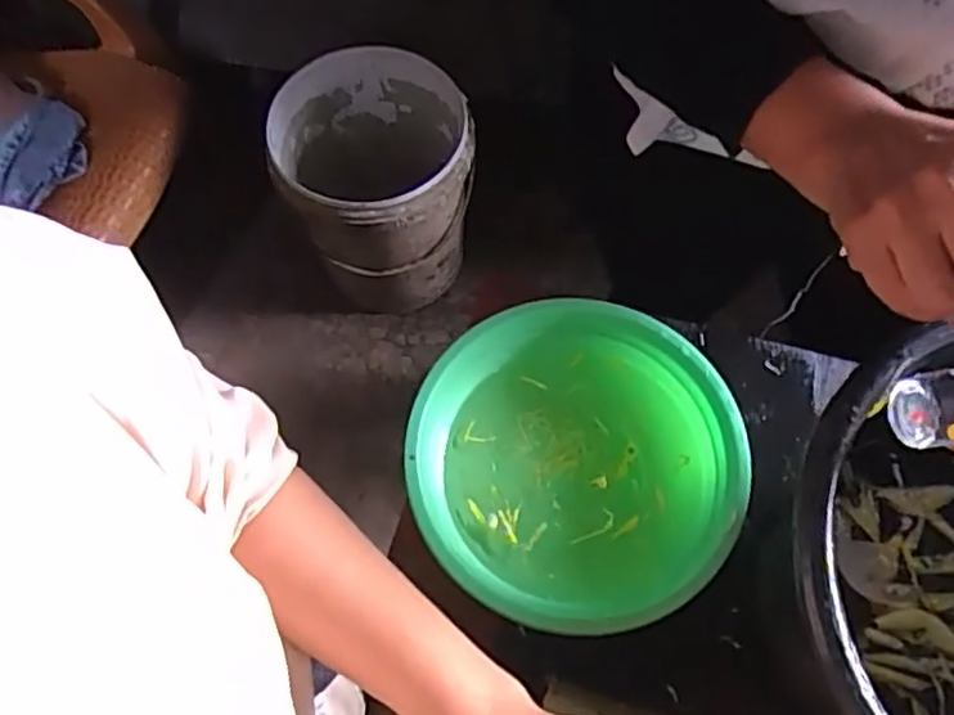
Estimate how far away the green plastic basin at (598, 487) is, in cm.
56.4
